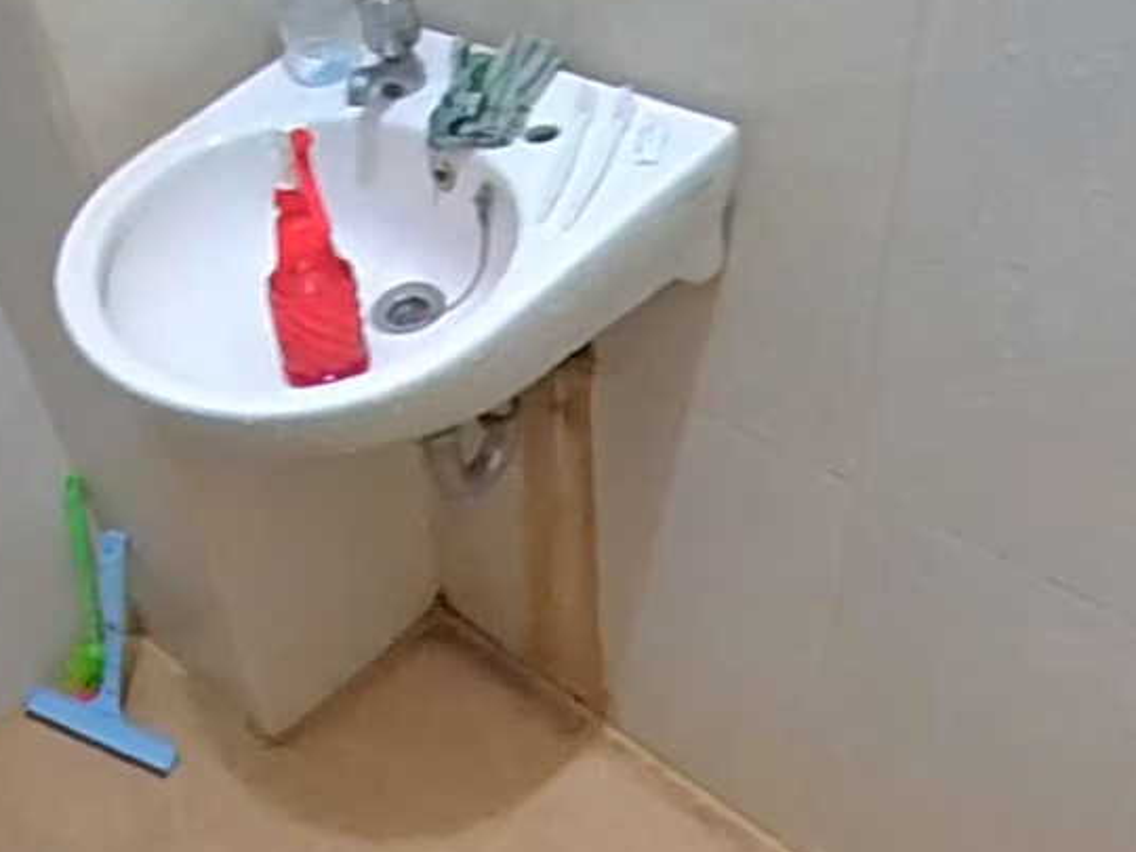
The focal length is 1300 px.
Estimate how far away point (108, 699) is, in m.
1.621
